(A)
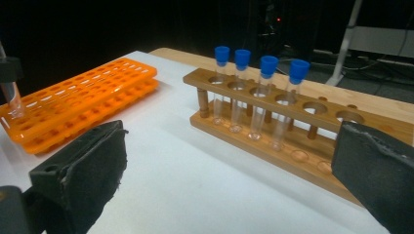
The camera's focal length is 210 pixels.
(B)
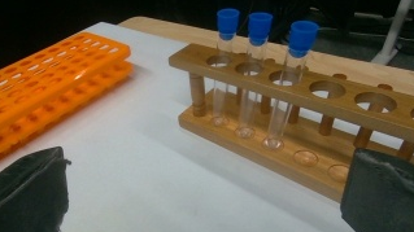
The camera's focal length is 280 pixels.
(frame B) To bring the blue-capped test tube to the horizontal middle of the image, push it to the left.
